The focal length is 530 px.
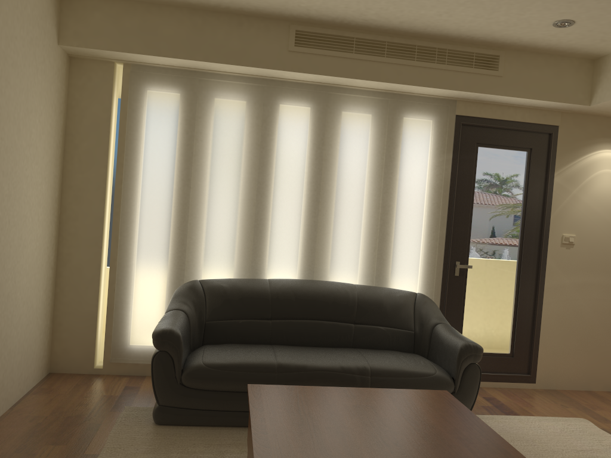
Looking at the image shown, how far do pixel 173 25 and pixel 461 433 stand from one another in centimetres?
349

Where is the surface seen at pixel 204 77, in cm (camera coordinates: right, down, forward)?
(-84, -127, 443)

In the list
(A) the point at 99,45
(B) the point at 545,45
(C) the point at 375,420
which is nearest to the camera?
(C) the point at 375,420

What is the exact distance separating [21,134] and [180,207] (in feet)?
4.41

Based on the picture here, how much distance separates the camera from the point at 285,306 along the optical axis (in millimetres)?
4171

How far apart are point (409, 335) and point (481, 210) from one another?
1425 mm

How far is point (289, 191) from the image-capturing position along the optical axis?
4.56 meters

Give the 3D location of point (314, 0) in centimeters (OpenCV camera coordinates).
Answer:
(7, -164, 379)

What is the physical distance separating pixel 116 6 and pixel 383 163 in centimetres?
249

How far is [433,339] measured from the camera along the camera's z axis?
13.8 feet

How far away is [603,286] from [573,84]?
1918mm

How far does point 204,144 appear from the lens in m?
4.45

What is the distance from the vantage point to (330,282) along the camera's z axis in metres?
4.39

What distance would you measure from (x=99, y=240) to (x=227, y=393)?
70.0 inches

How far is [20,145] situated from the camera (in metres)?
3.45

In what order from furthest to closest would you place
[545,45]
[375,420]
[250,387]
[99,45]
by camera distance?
[545,45], [99,45], [250,387], [375,420]

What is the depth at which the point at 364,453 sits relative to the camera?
2227 millimetres

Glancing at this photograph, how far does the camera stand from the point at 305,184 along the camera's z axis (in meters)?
4.58

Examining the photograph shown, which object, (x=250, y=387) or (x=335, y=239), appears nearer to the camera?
(x=250, y=387)

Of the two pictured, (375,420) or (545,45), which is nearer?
(375,420)

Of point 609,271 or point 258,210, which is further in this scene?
point 609,271

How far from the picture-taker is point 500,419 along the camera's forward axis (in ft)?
13.4

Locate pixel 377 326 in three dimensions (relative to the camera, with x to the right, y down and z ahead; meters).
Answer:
(0.59, 0.79, 4.27)
